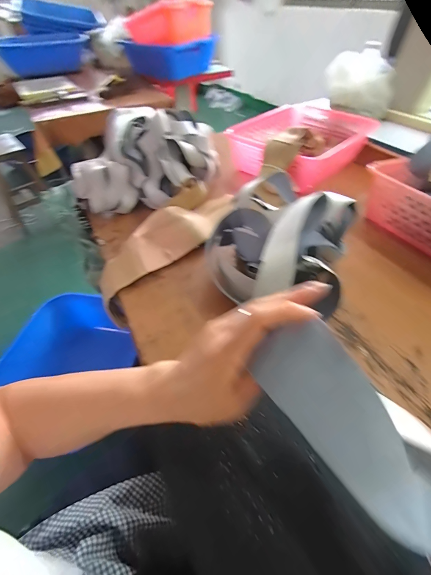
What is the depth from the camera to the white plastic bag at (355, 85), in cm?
101.7
